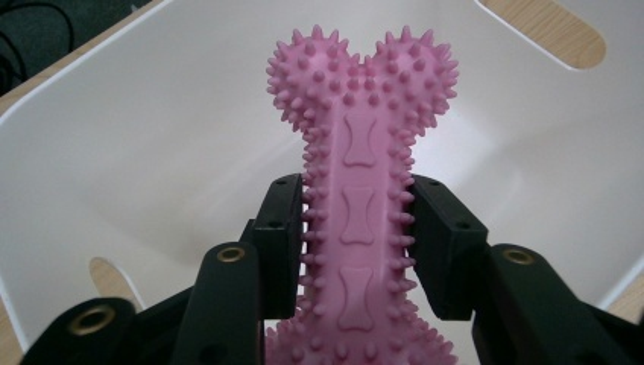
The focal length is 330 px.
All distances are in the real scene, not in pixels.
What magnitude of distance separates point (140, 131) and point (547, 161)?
25.0 cm

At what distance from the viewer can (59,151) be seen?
5.70 inches

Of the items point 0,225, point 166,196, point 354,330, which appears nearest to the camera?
point 354,330

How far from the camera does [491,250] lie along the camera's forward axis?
2.77 inches

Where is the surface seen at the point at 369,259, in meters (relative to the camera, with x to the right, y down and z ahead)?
(0.011, 0.017, 0.075)

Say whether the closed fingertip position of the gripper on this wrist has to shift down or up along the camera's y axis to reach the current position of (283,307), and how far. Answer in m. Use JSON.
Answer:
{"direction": "down", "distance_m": 0.021}

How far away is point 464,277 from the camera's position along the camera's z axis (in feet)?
0.24

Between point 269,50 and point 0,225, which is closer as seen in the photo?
point 0,225

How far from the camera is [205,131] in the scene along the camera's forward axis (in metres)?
0.21

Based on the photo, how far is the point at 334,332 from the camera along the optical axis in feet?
0.23

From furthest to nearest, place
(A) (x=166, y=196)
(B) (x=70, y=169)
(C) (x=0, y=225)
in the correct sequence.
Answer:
(A) (x=166, y=196), (B) (x=70, y=169), (C) (x=0, y=225)

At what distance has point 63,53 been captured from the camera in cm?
118.3

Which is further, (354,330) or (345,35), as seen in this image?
(345,35)

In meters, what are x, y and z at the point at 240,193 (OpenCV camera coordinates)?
(-0.063, 0.009, 0.257)

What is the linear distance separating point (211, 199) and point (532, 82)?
0.762ft

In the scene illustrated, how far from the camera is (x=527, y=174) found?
235mm

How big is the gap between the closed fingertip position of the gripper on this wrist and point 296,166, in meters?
0.15

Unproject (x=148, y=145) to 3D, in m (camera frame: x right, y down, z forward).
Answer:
(-0.096, -0.021, 0.182)

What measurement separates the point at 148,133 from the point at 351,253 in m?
0.15

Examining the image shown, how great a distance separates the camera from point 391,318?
73mm

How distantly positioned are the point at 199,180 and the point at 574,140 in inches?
9.56

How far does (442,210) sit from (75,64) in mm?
147

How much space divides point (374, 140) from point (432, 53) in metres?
0.03

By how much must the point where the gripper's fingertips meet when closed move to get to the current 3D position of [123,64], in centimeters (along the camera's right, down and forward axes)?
(-9.6, -5.9, 2.9)

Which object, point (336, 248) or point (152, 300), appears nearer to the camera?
point (336, 248)

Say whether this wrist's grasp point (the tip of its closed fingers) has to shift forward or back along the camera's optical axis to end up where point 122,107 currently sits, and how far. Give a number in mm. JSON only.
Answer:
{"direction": "forward", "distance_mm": 42}

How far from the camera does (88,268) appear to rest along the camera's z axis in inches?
5.63
